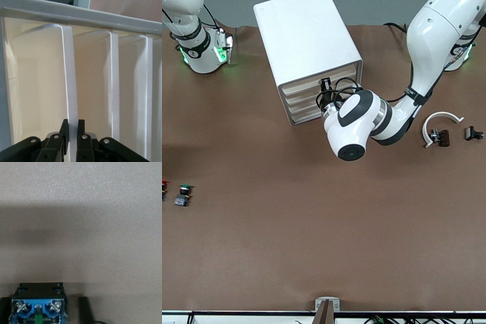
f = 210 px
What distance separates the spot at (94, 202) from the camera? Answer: about 6.1 inches
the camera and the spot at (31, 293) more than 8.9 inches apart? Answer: nope
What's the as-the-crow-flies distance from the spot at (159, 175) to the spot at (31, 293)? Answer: about 4.9 inches
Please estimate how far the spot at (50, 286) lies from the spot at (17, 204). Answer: about 2.5 inches
